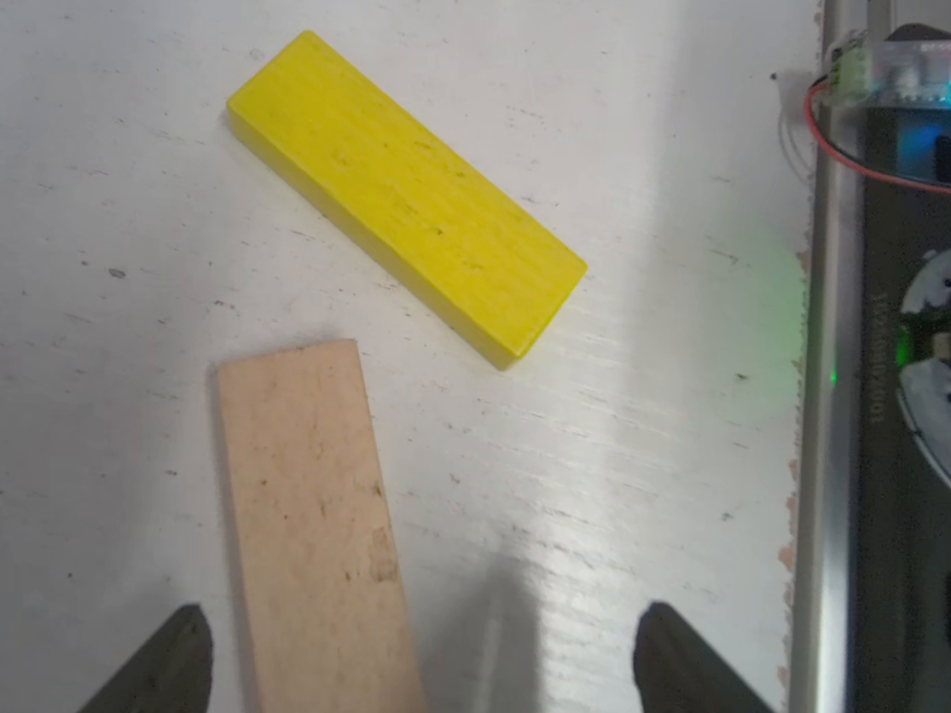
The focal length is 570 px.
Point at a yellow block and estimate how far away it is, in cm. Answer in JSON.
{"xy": [375, 171], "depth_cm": 13.2}
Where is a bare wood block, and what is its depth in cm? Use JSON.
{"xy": [335, 665], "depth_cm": 10.1}
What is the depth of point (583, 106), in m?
0.155
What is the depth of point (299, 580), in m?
0.105
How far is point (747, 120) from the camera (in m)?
0.160
